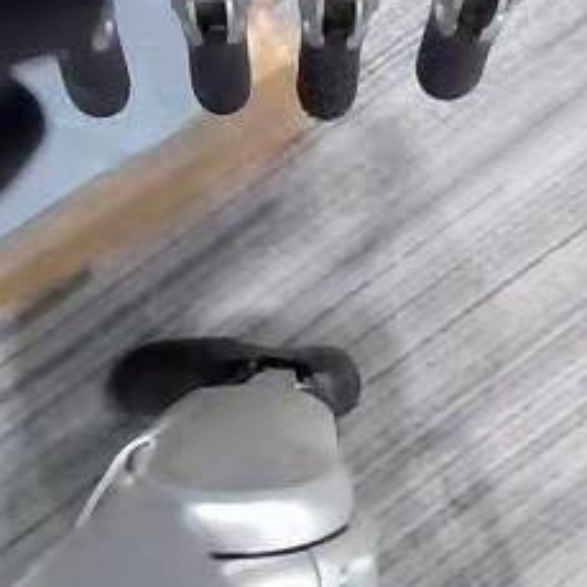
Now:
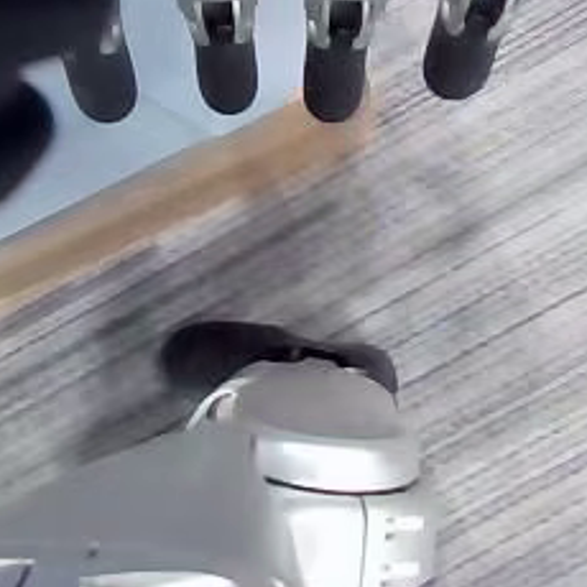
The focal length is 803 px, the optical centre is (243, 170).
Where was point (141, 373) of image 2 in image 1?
[91, 406]
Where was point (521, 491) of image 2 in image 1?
[498, 473]
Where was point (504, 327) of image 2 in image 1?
[462, 309]
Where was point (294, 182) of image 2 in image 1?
[231, 184]
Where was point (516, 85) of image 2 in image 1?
hidden
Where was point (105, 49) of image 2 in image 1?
on the gripper
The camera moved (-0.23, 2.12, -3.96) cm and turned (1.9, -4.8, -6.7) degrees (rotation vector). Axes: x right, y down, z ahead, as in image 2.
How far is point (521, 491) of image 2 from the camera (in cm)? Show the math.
Match in image 1: (498, 473)
Lens distortion: small
With the camera's turn undone = (498, 473) rotated by (-1.9, 4.8, 6.7) degrees = (537, 546)
Shift in y = 546 - 491 = 55 px
Pixels from centre = 546 - 170 = 376 px
Depth = (focal length * move down - pixels from centre * move ahead) / shift = (803 * 2.12 - 376 * (-3.96)) / 55 = (1702.36 - (-1488.96)) / 55 = 3191.32 / 55 = 58.0 cm
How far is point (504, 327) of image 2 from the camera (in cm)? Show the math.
Match in image 1: (462, 309)
Lens distortion: small
With the camera's turn undone = (462, 309) rotated by (-1.9, 4.8, 6.7) degrees = (518, 370)
Shift in y = 370 - 327 = 43 px
Pixels from centre = 370 - 170 = 200 px
Depth = (focal length * move down - pixels from centre * move ahead) / shift = (803 * 2.12 - 200 * (-3.96)) / 43 = (1702.36 - (-792)) / 43 = 2494.36 / 43 = 58.0 cm
